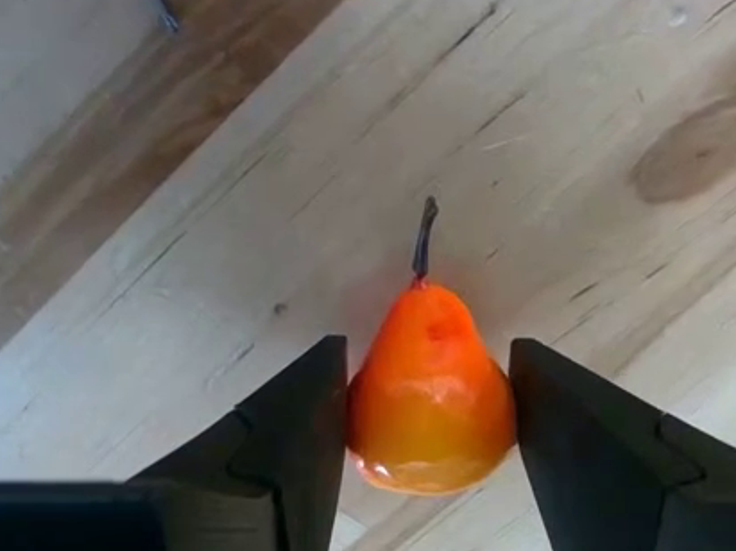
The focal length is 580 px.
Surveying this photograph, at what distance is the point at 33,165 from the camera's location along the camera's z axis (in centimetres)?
9.2

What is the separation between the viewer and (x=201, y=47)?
0.289 feet

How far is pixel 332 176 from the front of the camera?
0.101 meters

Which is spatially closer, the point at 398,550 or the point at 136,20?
the point at 136,20

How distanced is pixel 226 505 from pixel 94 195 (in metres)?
0.068

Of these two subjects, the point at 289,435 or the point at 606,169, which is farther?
the point at 606,169

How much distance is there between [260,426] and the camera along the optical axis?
70 mm

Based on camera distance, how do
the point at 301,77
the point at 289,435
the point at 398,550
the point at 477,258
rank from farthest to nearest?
1. the point at 398,550
2. the point at 477,258
3. the point at 301,77
4. the point at 289,435

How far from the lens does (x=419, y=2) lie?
0.090 metres

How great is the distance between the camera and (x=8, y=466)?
0.117 meters

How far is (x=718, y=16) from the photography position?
0.326ft

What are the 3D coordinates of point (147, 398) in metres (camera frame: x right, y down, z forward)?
(-0.043, 0.024, 0.115)

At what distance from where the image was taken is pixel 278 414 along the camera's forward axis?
2.90 inches

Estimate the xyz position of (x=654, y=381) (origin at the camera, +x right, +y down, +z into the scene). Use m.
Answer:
(0.068, 0.025, 0.137)

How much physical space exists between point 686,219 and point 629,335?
0.093ft

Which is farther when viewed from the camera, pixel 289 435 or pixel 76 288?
pixel 76 288

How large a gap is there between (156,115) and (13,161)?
0.024 metres

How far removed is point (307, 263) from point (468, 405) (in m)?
0.038

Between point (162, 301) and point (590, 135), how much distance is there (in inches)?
3.30

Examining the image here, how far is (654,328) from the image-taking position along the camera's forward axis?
0.424 ft

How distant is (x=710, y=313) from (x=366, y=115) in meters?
0.092

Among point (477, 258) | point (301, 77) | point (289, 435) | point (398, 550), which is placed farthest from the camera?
point (398, 550)

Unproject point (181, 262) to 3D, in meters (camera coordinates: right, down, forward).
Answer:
(-0.033, -0.002, 0.103)
